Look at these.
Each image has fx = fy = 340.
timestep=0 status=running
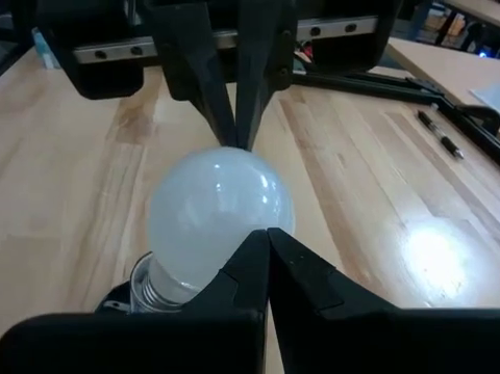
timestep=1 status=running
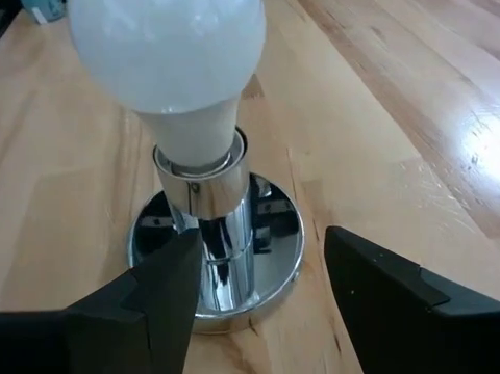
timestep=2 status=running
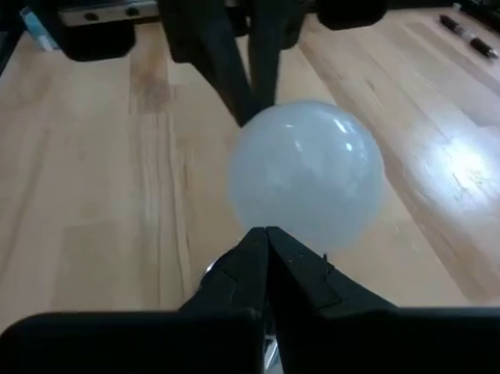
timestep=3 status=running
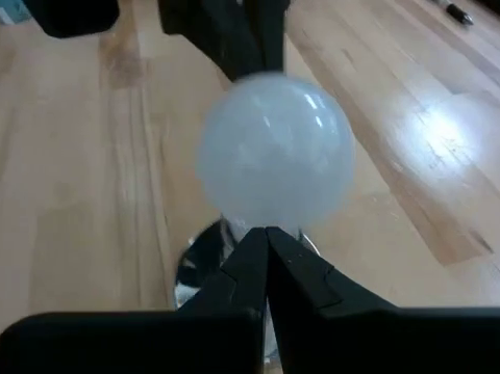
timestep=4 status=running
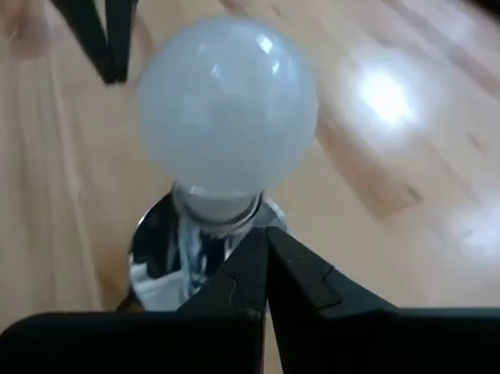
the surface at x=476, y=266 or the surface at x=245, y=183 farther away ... surface at x=476, y=266
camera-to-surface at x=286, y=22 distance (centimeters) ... 37.3
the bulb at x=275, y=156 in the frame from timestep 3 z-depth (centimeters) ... 12.9
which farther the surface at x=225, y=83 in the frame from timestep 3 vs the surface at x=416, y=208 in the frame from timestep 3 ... surface at x=225, y=83 in the frame from timestep 3
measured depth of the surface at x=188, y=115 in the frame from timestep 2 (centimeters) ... 35.8
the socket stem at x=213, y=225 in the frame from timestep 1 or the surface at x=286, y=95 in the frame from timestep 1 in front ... socket stem at x=213, y=225 in the frame from timestep 1
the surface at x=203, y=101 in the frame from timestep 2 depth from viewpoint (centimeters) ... 37.6
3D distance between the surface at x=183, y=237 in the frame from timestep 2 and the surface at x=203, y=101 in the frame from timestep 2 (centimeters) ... 17.9
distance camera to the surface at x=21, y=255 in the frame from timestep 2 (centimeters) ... 24.1
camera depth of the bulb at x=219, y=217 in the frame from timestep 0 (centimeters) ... 11.1
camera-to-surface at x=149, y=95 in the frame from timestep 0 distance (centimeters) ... 45.9
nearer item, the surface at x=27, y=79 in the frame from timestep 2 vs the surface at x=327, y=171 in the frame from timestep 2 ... surface at x=327, y=171 in the frame from timestep 2
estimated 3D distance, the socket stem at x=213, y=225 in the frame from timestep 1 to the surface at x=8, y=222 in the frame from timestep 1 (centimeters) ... 16.0
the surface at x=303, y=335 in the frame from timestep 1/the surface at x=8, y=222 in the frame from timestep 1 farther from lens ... surface at x=8, y=222 in the frame from timestep 1
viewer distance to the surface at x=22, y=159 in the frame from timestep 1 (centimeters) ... 25.8
